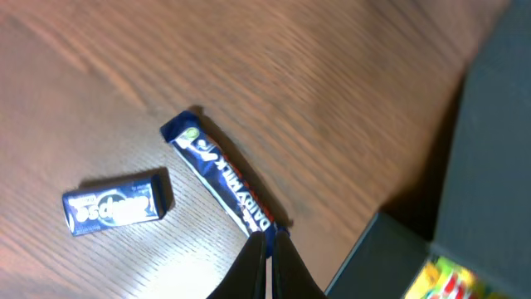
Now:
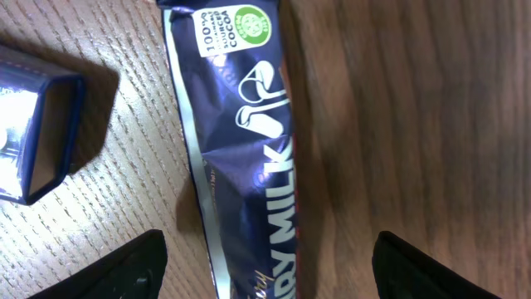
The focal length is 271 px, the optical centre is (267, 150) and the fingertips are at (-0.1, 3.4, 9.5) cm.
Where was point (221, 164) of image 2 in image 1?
[209, 176]
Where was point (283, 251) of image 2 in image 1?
[241, 192]
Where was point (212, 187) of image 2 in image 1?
[212, 186]
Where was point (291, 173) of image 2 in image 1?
[228, 166]
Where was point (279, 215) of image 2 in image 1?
[231, 180]
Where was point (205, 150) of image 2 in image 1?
[202, 175]
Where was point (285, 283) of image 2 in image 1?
[250, 203]
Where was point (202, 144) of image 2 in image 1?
[201, 174]
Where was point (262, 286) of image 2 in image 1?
[242, 208]
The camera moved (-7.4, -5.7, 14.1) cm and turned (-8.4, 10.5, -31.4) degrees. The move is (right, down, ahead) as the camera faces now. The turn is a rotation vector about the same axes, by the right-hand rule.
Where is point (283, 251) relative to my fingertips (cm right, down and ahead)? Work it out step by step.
Match in image 1: (241, 192)
Lens distortion: small
Without the rotation = (241, 192) rotated by (8.4, -10.5, 31.4) degrees = (184, 121)
Disparity in y = 121 − 251 = -130 px
Pixels from centre = 121 − 150 = -29 px
Depth = (focal length × move down − pixels from centre × move ahead) / disparity = (271 × (-5.7) − (-29) × 14.1) / (-130) = (-1544.7 − (-408.9)) / (-130) = -1135.8 / (-130) = 8.7 cm
Right of the camera = (x − centre x) × depth / focal length = (283 − 267) × 8.7 / 271 = 0.5 cm
Down from the camera = (y − centre y) × depth / focal length = (251 − 150) × 8.7 / 271 = 3.2 cm
From the fingertips = (right, down, depth) − fingertips = (0.5, 3.2, 8.7) − (-0.1, 3.4, 9.5) = (0.6, -0.2, -0.8) cm
Between the fingers? yes
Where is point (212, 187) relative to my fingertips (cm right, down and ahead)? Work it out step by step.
Match in image 1: (212, 186)
Lens distortion: small
Without the rotation = (212, 186) rotated by (8.4, -10.5, 31.4) degrees = (159, 99)
Disparity in y = 99 − 187 = -88 px
Pixels from centre = 99 − 150 = -51 px
Depth = (focal length × move down − pixels from centre × move ahead) / disparity = (271 × (-5.7) − (-51) × 14.1) / (-88) = (-1544.7 − (-719.1)) / (-88) = -825.6 / (-88) = 9.4 cm
Right of the camera = (x − centre x) × depth / focal length = (212 − 267) × 9.4 / 271 = -1.9 cm
Down from the camera = (y − centre y) × depth / focal length = (187 − 150) × 9.4 / 271 = 1.3 cm
From the fingertips = (right, down, depth) − fingertips = (-1.9, 1.3, 9.4) − (-0.1, 3.4, 9.5) = (-1.8, -2.1, -0.1) cm
Between the fingers? no
